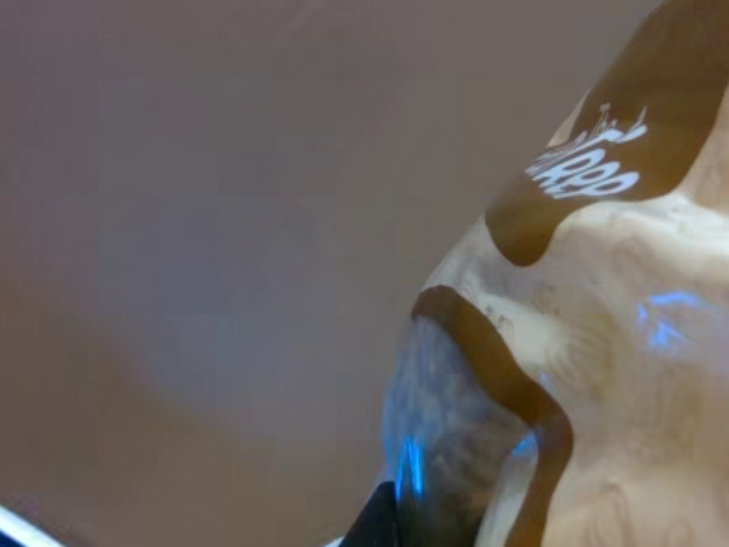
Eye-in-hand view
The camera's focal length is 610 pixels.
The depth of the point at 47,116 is 24 centimeters.
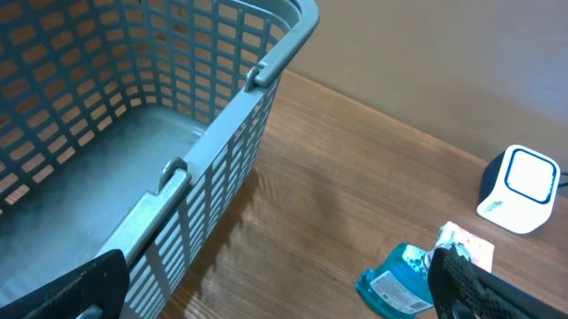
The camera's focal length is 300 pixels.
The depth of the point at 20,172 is 36 centimeters.
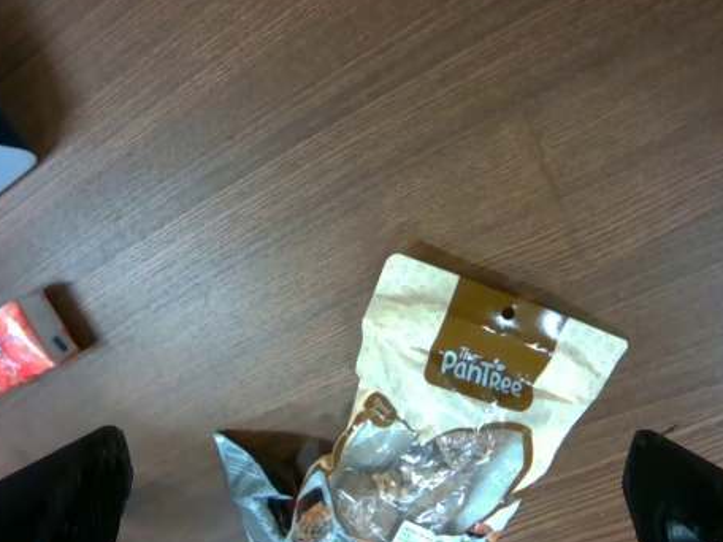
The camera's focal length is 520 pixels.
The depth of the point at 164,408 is 38 centimeters.
